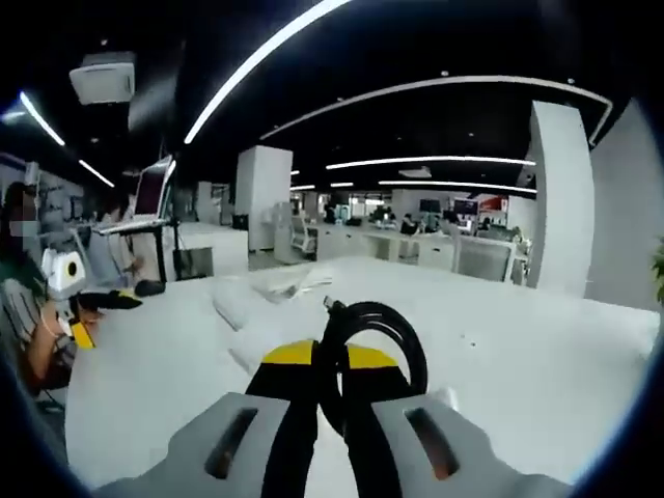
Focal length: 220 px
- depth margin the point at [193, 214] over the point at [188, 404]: 15.2 feet
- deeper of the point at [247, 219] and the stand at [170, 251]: The point at [247, 219]
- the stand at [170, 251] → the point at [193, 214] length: 13.0 feet
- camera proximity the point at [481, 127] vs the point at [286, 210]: The point at [481, 127]
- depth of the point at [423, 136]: 11.4 feet
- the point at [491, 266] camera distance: 3.9 feet
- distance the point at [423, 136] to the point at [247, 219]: 13.1 feet
